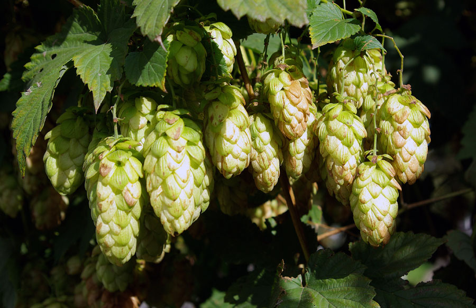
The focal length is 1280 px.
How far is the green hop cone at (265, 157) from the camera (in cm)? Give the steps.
Edge pixels: (265, 114), (265, 193)
True size: about 3.1 cm
Apparent size = 193 - 114 = 79 px
Distance = focal length * true size / apparent size = 1280 * 3.1 / 79 = 50.2 cm
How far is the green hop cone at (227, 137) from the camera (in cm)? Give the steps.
Edge pixels: (220, 85), (229, 178)
True size: about 3.7 cm
Apparent size = sqrt((229 - 220)^2 + (178 - 85)^2) = 93 px
Distance = focal length * true size / apparent size = 1280 * 3.7 / 93 = 50.9 cm
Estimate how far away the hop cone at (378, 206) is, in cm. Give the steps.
Edge pixels: (384, 154), (373, 246)
True size: about 3.7 cm
Apparent size = sqrt((384 - 373)^2 + (246 - 154)^2) = 93 px
Distance = focal length * true size / apparent size = 1280 * 3.7 / 93 = 50.9 cm
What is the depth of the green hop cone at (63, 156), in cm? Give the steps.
Edge pixels: (77, 107), (61, 195)
True size: about 3.6 cm
Apparent size = sqrt((77 - 61)^2 + (195 - 107)^2) = 89 px
Distance = focal length * true size / apparent size = 1280 * 3.6 / 89 = 51.8 cm
